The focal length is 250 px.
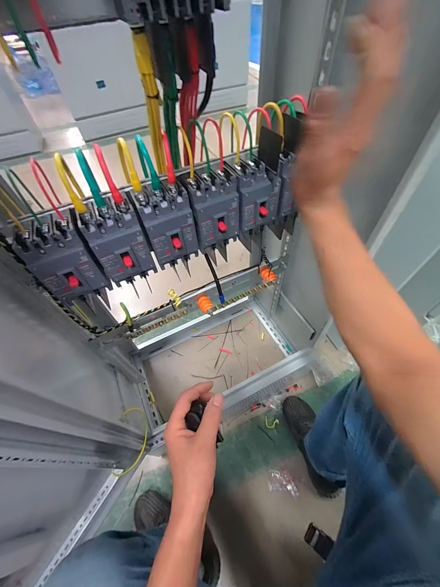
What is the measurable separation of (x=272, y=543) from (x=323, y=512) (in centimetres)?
16.1

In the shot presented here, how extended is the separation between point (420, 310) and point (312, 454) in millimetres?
597

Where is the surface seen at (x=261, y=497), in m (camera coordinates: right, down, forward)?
(0.122, 0.600, 0.725)

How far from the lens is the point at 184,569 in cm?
27.4

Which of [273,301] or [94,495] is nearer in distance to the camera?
[94,495]

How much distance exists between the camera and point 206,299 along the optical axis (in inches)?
25.90

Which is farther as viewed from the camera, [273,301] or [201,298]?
[273,301]

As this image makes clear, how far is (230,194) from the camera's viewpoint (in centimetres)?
39.1

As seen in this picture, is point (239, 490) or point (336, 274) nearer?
point (336, 274)

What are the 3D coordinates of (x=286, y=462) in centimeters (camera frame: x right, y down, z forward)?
(20.9, 52.9, 77.1)

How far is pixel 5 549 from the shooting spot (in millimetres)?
348

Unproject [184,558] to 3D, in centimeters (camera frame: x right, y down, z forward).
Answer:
(-4.0, 29.6, 27.5)

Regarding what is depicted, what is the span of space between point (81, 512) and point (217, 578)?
15.34 inches

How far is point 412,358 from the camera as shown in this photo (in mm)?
290

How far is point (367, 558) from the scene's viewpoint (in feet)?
1.233

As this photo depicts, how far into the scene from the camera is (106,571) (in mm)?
294

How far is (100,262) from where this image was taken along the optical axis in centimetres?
36.7

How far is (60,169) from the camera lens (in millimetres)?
309

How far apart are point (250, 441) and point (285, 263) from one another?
586 millimetres

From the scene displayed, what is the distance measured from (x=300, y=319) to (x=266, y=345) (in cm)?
24.4

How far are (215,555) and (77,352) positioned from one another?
0.633 meters

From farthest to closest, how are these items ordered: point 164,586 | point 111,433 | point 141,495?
point 141,495, point 111,433, point 164,586

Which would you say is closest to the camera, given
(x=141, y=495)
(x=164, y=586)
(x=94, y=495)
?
(x=164, y=586)
